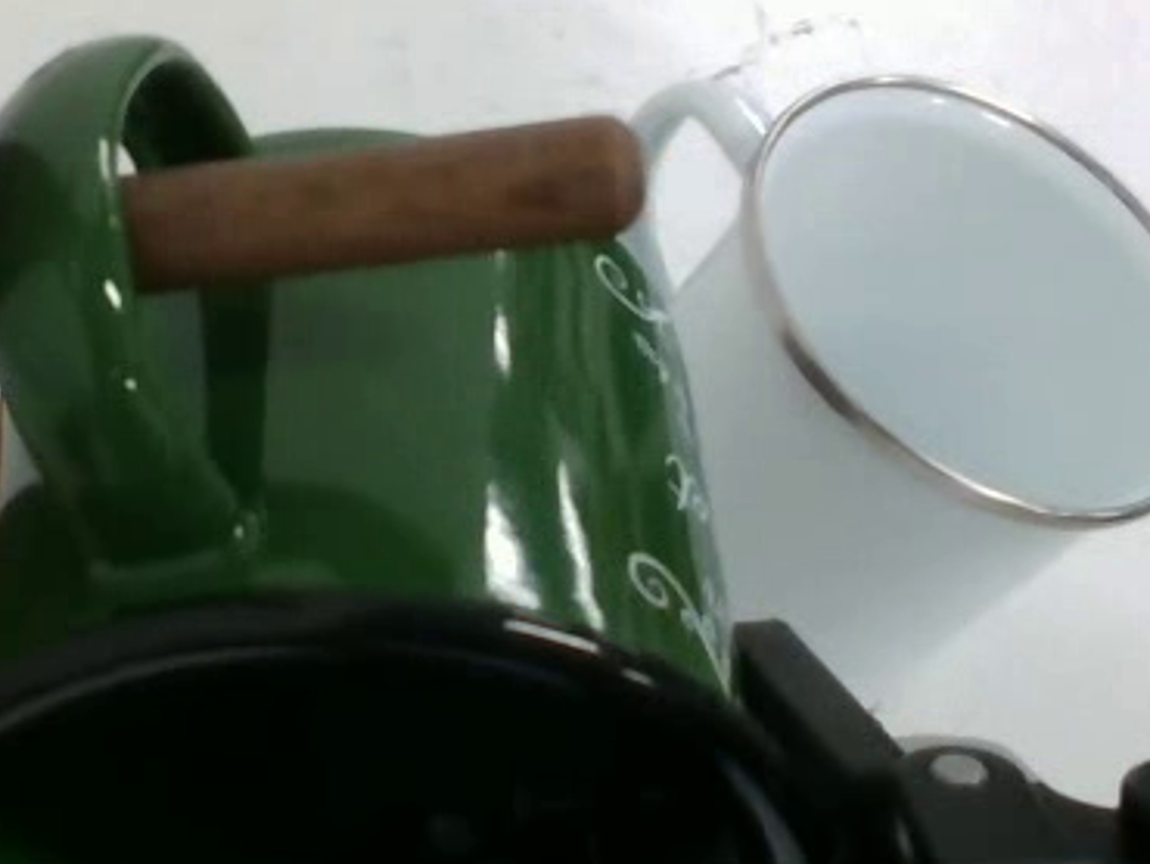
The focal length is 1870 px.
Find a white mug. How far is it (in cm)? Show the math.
Location: (952, 346)
Edges: (893, 79), (998, 587)
Apparent size = sqrt((998 - 893)^2 + (587 - 79)^2) = 519 px
Actual size ≈ 8.5 cm
Distance = focal length * actual size / apparent size = 1870 * 8.5 / 519 = 30.6 cm
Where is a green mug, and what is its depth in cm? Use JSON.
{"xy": [421, 464], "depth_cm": 15.0}
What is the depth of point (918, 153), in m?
0.316
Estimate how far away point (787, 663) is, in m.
0.179
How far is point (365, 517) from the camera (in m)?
0.144
